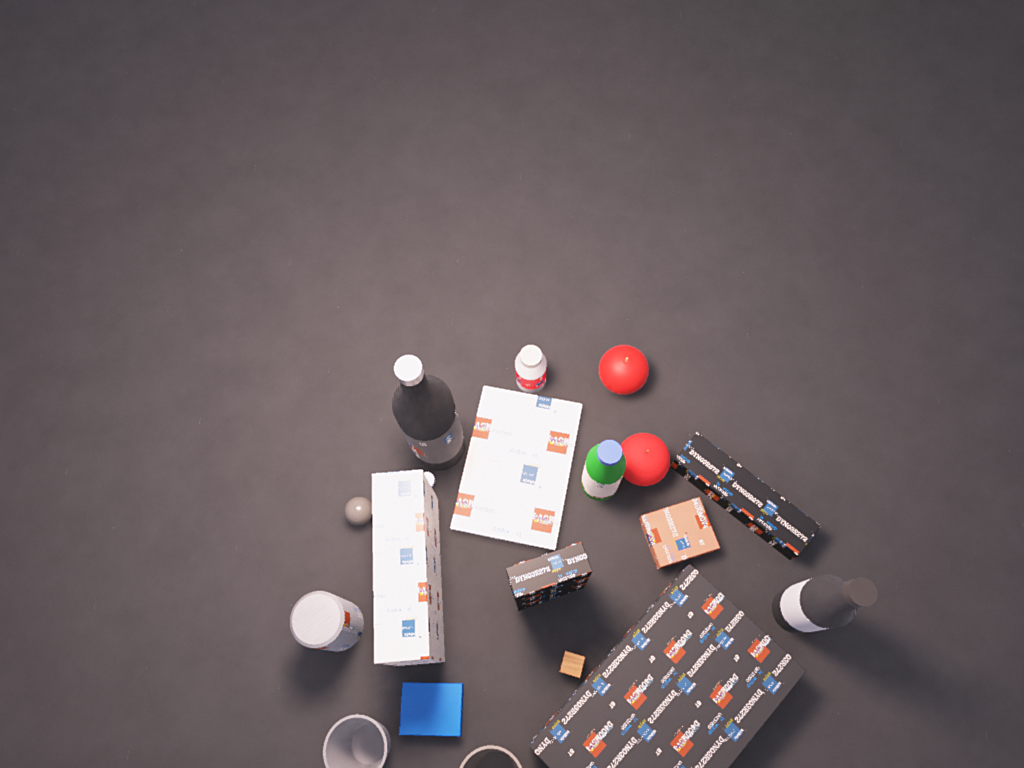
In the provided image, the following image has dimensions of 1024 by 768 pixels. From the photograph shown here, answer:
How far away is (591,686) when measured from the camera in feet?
3.115

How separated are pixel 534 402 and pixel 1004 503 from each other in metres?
0.670

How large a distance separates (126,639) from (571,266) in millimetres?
834

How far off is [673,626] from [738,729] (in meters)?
0.137

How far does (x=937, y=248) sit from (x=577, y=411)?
638mm

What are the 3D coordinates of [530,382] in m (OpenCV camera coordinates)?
(0.027, -0.002, 1.111)

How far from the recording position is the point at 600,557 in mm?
1063

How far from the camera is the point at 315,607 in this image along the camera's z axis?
0.931 m

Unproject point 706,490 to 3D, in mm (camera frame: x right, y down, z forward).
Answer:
(271, 148, 1074)

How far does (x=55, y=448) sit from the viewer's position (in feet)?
3.746

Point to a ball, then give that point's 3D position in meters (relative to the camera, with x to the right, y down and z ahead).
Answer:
(358, 511), at (-0.210, 0.175, 1.056)

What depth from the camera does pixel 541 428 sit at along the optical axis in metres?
1.119

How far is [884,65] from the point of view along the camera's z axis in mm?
1353

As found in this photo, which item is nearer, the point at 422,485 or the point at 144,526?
the point at 422,485

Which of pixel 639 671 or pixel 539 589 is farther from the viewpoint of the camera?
pixel 639 671

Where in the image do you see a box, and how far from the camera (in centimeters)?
[673,688], 94.6 centimeters

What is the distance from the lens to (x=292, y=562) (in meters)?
1.072

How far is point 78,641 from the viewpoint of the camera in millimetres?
1042
